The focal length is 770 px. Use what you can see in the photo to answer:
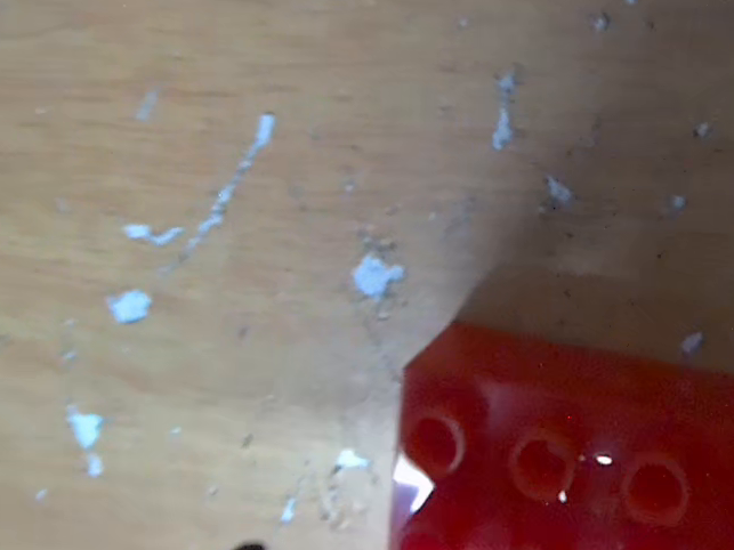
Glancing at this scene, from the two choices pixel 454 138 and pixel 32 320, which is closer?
pixel 454 138

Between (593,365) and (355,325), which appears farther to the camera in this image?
(355,325)

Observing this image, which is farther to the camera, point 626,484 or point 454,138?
point 454,138

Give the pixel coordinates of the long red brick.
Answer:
[614,494]

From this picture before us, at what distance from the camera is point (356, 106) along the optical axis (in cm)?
13.4

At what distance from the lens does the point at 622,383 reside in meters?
0.113

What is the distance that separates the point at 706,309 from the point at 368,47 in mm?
69

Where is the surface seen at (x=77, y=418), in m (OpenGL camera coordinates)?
(-0.051, -0.023, -0.174)

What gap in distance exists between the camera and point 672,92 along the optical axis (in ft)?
0.361

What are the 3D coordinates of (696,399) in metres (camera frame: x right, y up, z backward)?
(0.048, -0.018, -0.108)

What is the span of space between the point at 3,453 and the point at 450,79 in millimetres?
115

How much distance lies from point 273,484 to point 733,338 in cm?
8.7

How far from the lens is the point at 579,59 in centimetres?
11.5

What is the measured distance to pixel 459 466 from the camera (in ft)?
0.387

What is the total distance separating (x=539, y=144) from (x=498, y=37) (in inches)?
0.70

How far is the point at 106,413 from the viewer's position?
17.1 cm

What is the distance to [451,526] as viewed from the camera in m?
0.120

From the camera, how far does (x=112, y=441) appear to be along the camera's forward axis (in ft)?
0.563
